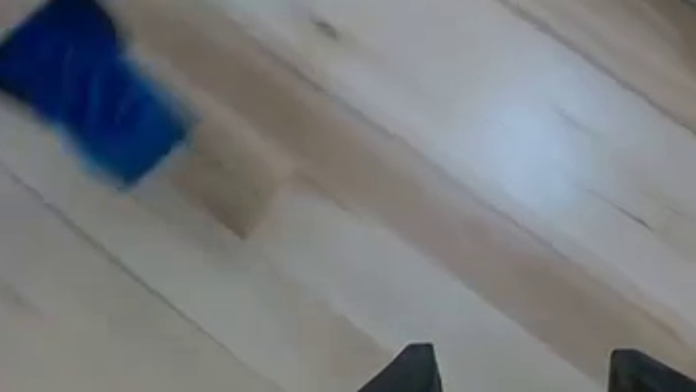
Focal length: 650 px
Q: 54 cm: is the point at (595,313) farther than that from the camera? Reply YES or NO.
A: NO
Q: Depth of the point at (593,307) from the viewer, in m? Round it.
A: Looks like 0.26 m.
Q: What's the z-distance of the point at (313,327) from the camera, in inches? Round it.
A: About 12 in.
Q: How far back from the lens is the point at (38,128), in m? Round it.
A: I'd say 0.36 m.
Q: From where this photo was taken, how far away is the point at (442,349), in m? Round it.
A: Looks like 0.28 m.
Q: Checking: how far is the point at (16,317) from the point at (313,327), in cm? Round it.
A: Somewhere around 15 cm.
